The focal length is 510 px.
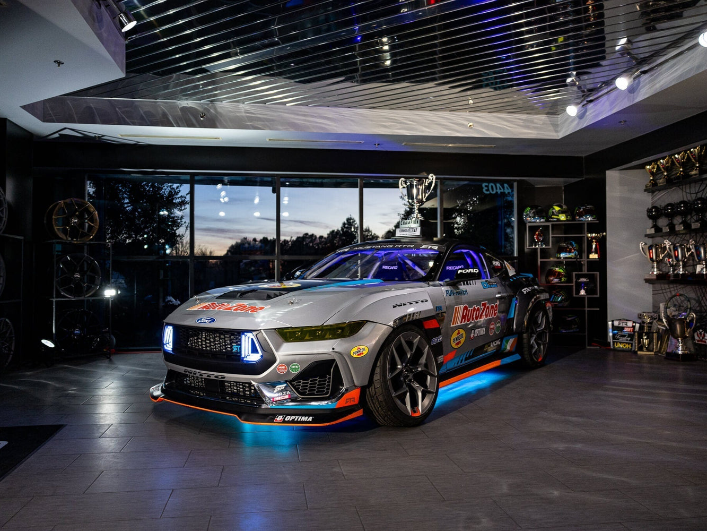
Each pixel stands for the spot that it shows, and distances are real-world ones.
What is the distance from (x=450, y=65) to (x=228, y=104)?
9.50 feet

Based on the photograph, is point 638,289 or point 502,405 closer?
point 502,405

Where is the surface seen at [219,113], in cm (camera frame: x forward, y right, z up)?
(657, -173, 195)

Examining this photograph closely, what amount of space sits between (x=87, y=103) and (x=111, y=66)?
79.2 inches

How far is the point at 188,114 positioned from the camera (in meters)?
6.52

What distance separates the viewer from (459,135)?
7158 millimetres

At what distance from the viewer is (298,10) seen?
4.22 m

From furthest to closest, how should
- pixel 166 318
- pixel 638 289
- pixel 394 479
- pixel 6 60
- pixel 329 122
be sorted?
pixel 638 289, pixel 329 122, pixel 6 60, pixel 166 318, pixel 394 479

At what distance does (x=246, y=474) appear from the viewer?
2.76 meters

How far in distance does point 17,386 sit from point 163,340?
2619 millimetres

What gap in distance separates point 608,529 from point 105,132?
6.90 meters

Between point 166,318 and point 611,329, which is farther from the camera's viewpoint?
point 611,329

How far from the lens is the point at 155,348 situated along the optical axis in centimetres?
780

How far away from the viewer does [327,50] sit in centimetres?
495

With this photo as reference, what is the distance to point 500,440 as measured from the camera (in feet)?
11.2

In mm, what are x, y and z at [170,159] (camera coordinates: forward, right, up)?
(7495, -2694, 1564)

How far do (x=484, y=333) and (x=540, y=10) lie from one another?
2762 mm

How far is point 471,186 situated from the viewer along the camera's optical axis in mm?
9036

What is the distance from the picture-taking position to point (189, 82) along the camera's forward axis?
19.0ft

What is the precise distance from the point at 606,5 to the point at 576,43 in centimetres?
72

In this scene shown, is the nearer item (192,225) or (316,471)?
(316,471)

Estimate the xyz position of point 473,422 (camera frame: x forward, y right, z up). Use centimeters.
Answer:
(381, 88, -115)

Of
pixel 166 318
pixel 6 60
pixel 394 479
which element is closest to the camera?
pixel 394 479
